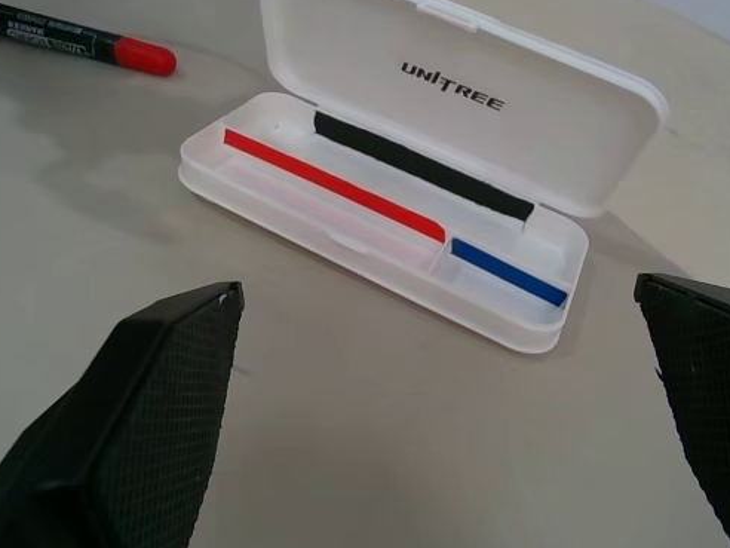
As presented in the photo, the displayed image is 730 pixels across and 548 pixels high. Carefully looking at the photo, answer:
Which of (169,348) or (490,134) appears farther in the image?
(490,134)

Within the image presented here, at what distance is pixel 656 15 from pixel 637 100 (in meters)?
0.535

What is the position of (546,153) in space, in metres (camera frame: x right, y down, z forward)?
(0.084, -0.055, 0.260)

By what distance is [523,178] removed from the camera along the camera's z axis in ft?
0.914

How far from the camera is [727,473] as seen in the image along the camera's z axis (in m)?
0.072

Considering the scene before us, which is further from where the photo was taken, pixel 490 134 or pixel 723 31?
pixel 723 31

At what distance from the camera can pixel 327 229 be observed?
251 millimetres

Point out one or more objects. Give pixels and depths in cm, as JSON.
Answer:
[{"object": "red marker", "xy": [71, 34], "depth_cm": 34.4}]

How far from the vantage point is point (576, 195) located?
0.271 m

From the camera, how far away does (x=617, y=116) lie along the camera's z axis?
22.5 cm

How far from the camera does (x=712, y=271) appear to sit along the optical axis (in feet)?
0.985

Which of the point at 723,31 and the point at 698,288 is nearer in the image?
the point at 698,288

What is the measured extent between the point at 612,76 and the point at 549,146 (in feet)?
0.155

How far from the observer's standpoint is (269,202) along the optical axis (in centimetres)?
25.7

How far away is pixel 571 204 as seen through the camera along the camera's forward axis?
277 mm

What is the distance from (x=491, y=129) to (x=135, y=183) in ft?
0.559

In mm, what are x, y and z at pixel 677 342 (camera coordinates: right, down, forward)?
(48, 10, 86)

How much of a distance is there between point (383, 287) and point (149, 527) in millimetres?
191
